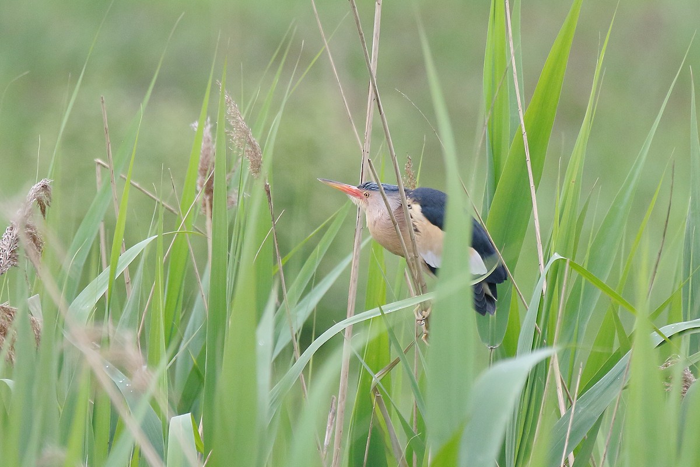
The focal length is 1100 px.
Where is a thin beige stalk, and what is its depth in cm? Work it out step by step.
Location: (286, 299)
Edges: (265, 182), (321, 457)
Apparent span = √((321 - 265)² + (457 - 182)²) = 281 px
Physical span ≈ 42.0 cm
Distance from the camera = focal length × physical span / apparent span = 1100 × 42.0 / 281 = 164.4 cm
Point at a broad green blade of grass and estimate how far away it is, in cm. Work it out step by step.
Location: (451, 295)
Edges: (423, 32), (451, 438)
Apparent span = √((451 - 423)² + (438 - 32)²) = 407 px
Physical span ≈ 47.2 cm
Distance from the camera = focal length × physical span / apparent span = 1100 × 47.2 / 407 = 127.6 cm
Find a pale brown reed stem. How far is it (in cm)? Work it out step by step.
Location: (113, 188)
Edges: (101, 96), (129, 296)
Apparent span = √((129 - 101)² + (296 - 96)²) = 202 px
Physical span ≈ 32.8 cm
Distance from the camera = focal length × physical span / apparent span = 1100 × 32.8 / 202 = 178.6 cm
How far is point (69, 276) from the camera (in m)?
1.68
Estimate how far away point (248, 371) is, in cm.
129.3
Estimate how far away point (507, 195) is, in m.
1.68
